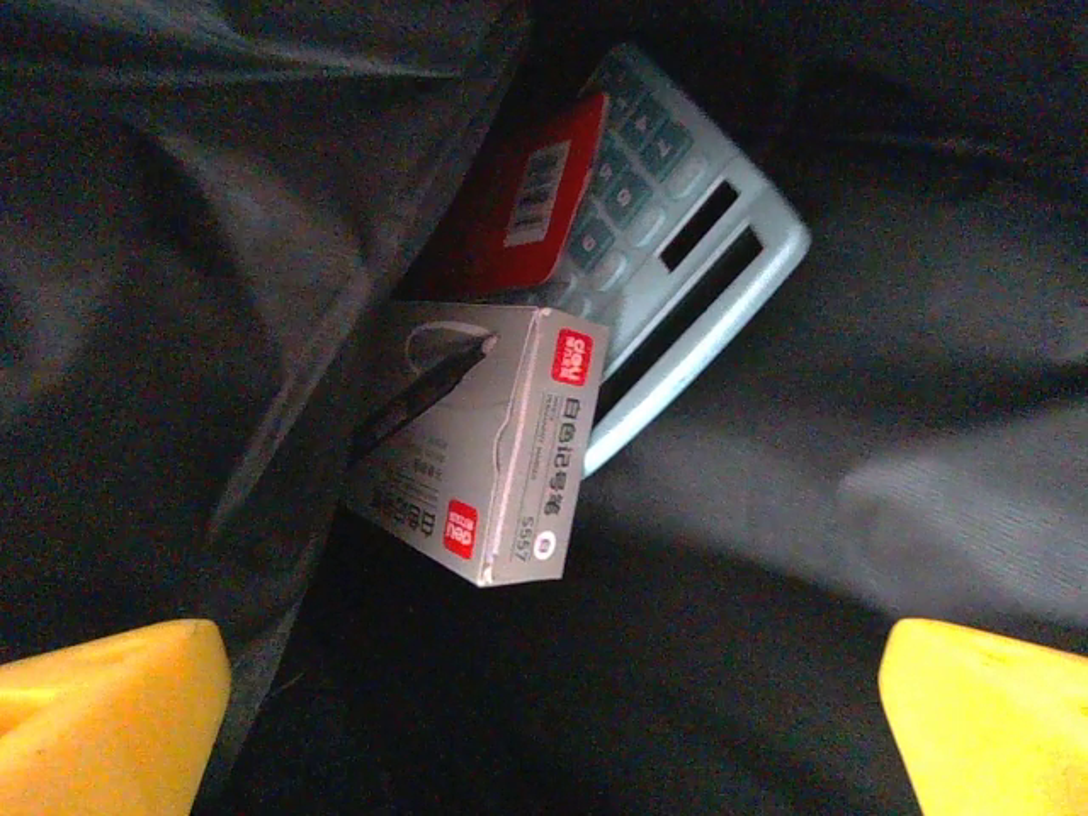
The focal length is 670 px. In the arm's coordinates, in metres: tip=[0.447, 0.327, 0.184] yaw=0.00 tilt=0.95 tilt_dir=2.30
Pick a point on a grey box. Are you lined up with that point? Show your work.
Grey box: at (476, 451)
Where the gripper would land if lowered vertically: (796, 608)
Gap right in the picture: about -0.072 m
Gap up in the picture: about 0.039 m
Picture right, in the arm's axes = (cos(yaw), sin(yaw)) = (cos(0.00), sin(0.00)) = (1.000, 0.000)
Picture up, in the arm's axes = (-sin(yaw), cos(yaw)) = (0.000, 1.000)
Move = gap right * picture right + gap up * picture up = -0.072 * (1.000, 0.000) + 0.039 * (0.000, 1.000) = (-0.072, 0.039) m
Target = tip + move = (0.447, 0.327) + (-0.072, 0.039) = (0.375, 0.366) m
Length of the move = sqrt((-0.072)^2 + 0.039^2) = 0.082 m
Lined up (within 0.02 m)? 0.082 >= 0.02, so no
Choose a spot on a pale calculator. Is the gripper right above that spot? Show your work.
Pale calculator: at (680, 255)
Where the gripper would land if lowered vertically: (796, 608)
Gap right in the picture: about -0.020 m
Gap up in the picture: about 0.089 m
Picture right, in the arm's axes = (cos(yaw), sin(yaw)) = (cos(0.00), sin(0.00)) = (1.000, 0.000)
Picture up, in the arm's axes = (-sin(yaw), cos(yaw)) = (0.000, 1.000)
Move = gap right * picture right + gap up * picture up = -0.020 * (1.000, 0.000) + 0.089 * (0.000, 1.000) = (-0.020, 0.089) m
Target = tip + move = (0.447, 0.327) + (-0.020, 0.089) = (0.427, 0.416) m
Length of the move = sqrt((-0.020)^2 + 0.089^2) = 0.091 m
Lined up (within 0.02 m)? 0.091 >= 0.02, so no
